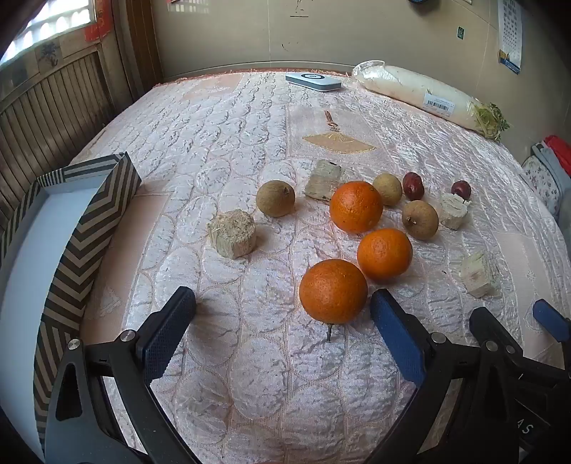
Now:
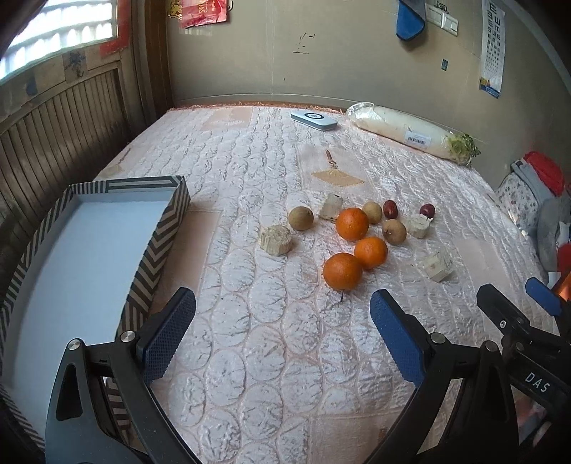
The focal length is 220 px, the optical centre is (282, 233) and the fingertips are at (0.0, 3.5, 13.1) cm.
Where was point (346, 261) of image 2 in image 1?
[337, 278]
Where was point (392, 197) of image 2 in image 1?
[413, 169]
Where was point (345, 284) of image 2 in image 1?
[334, 317]
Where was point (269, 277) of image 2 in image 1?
[217, 294]
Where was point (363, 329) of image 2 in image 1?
[361, 384]
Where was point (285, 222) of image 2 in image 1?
[254, 205]
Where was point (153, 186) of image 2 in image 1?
[101, 169]
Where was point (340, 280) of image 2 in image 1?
[325, 312]
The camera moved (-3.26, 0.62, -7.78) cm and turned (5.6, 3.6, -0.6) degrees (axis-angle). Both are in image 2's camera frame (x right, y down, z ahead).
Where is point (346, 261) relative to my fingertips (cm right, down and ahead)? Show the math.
Same point in image 1: (337, 278)
Lens distortion: small
With the camera's turn undone = (337, 278) rotated by (-5.6, -3.6, 0.6) degrees = (323, 301)
Parallax in y = 301 - 261 = 40 px
Pixels from centre = 301 - 233 = 68 px
Depth = (focal length * move down - pixels from centre * move ahead) / parallax = (220 * 0.62 - 68 * (-7.78)) / 40 = (136.4 - (-529.04)) / 40 = 665.44 / 40 = 16.6 cm
Right of the camera ~ 5.0 cm
Down from the camera ~ 2.2 cm
From the fingertips = (right, down, depth) - fingertips = (5.0, 2.2, 16.6) - (0.0, 3.5, 13.1) = (5.0, -1.3, 3.5) cm
Between the fingers? no
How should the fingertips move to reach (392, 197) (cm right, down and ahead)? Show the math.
Same point in image 1: (413, 169)
Lens distortion: too large to triangulate
Depth ~ 27.6 cm
Right of the camera ~ 15.2 cm
Down from the camera ~ -5.0 cm
From the fingertips = (right, down, depth) - fingertips = (15.2, -5.0, 27.6) - (0.0, 3.5, 13.1) = (15.2, -8.5, 14.5) cm
Between the fingers? no
